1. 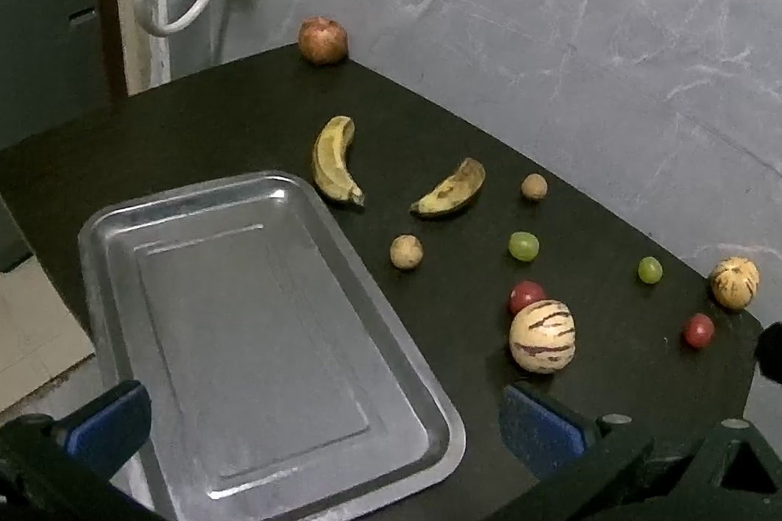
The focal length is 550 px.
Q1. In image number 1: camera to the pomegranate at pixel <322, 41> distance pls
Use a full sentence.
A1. The camera sees the pomegranate at pixel <322, 41> at a depth of 660mm.

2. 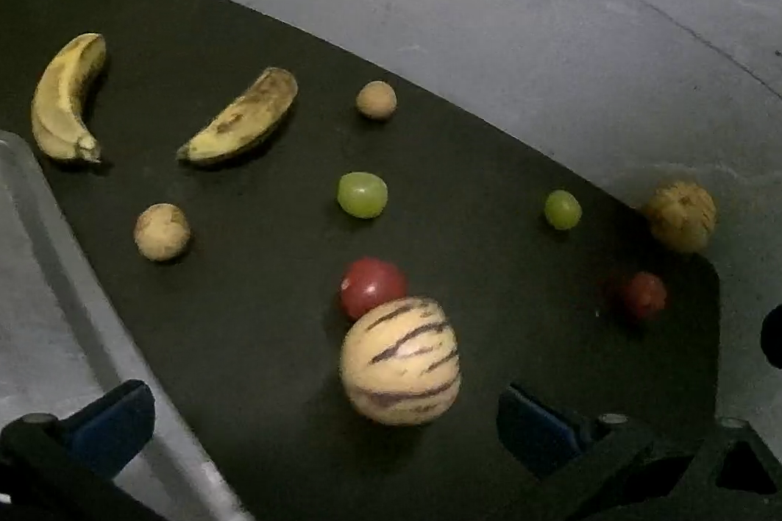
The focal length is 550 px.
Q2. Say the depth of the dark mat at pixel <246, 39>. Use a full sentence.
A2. As far as I can tell, the dark mat at pixel <246, 39> is 414mm from the camera.

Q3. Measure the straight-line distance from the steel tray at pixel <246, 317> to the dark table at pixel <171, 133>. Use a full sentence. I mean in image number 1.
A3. The dark table at pixel <171, 133> lies at a distance from the steel tray at pixel <246, 317> of about 255mm.

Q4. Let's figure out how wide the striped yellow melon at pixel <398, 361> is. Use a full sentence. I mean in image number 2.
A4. The width across the striped yellow melon at pixel <398, 361> works out to 48mm.

